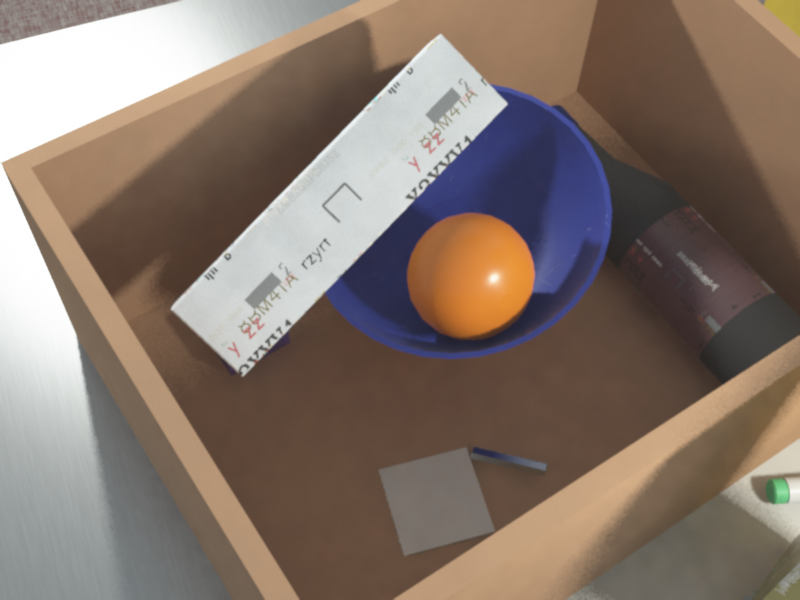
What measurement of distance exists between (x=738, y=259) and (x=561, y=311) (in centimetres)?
16.1

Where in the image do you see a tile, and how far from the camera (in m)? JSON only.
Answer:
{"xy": [436, 502], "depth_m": 0.642}

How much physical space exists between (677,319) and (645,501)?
0.167 meters

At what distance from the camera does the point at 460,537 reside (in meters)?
0.631

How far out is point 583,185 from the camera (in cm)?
61.3

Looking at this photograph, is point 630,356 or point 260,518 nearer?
point 260,518

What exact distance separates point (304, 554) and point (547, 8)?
1.208 feet

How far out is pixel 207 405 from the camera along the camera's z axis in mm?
674

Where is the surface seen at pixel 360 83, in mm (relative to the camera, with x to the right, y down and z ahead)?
(-23, -127, 659)

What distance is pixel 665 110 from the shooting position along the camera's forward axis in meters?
0.733

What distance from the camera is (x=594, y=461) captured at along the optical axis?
661mm

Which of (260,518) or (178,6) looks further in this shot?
(178,6)

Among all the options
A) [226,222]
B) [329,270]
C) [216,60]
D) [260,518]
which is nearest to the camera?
[329,270]

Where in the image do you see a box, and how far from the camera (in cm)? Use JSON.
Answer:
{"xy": [339, 205], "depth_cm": 55.6}

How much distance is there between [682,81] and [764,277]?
0.138 meters

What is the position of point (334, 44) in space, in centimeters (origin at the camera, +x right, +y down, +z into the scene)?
(-3.6, -14.1, 61.9)

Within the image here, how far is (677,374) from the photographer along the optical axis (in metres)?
0.693

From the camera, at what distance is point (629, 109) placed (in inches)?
30.21

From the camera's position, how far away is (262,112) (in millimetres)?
627
